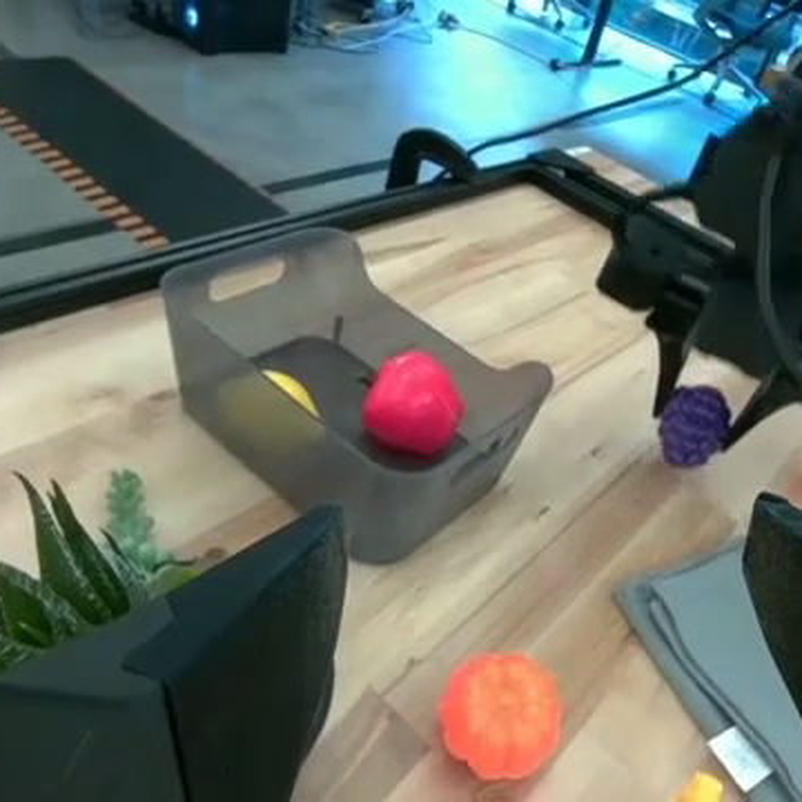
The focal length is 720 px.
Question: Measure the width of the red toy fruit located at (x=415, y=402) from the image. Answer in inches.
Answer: 2.2

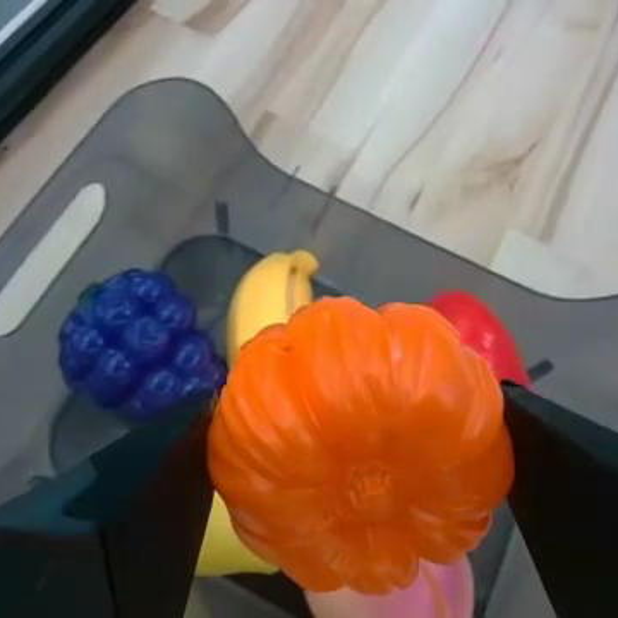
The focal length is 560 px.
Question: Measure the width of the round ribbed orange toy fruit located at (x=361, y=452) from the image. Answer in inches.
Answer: 1.8

